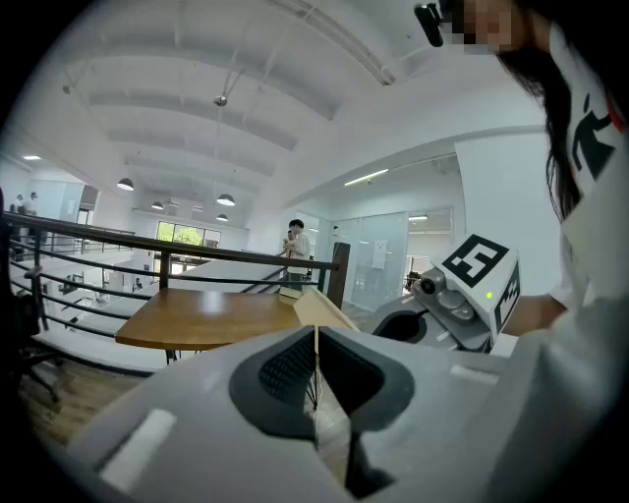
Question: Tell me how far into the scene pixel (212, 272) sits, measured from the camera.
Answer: Approximately 2.07 m

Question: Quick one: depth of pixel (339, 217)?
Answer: Approximately 4.29 m

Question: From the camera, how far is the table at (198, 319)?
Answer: Approximately 0.48 m

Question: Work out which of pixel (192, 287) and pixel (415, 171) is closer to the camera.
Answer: Pixel (192, 287)

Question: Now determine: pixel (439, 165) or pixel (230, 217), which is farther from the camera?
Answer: Pixel (230, 217)

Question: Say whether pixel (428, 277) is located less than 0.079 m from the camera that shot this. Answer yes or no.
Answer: No

